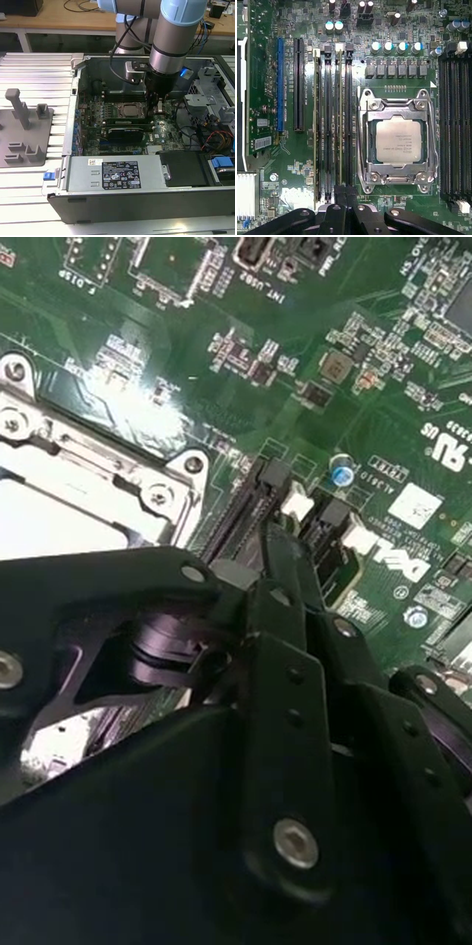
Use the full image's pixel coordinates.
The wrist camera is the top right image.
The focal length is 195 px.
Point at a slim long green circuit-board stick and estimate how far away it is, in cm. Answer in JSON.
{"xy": [338, 123], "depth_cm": 19.1}
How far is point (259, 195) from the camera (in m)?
0.191
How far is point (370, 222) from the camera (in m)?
0.093
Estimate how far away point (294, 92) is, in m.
0.189
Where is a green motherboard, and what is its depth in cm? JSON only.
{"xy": [300, 162], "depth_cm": 19.2}
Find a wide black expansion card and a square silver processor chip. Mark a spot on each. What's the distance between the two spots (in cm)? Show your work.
Wide black expansion card: pixel (238, 98), depth ≈ 12.3 cm
Square silver processor chip: pixel (398, 141), depth ≈ 18.5 cm
Offset across the image ≈ 12.8 cm
Depth offset = 18.5 − 12.3 = 6.2 cm
Straight-line distance = √(offset across the image² + depth offset²) = √(12.8² + 6.2²) = 14.2 cm
